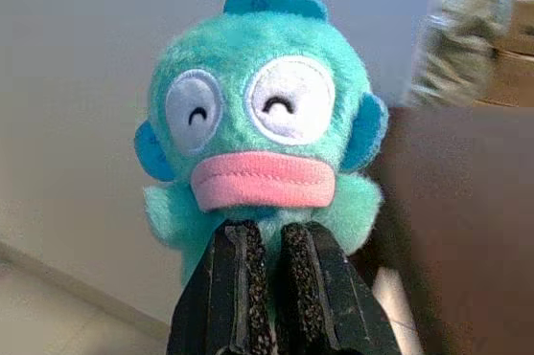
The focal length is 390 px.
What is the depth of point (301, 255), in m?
0.083
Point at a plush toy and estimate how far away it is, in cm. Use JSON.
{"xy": [262, 128], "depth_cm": 9.7}
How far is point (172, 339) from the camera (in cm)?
7.1
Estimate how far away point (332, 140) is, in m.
0.101
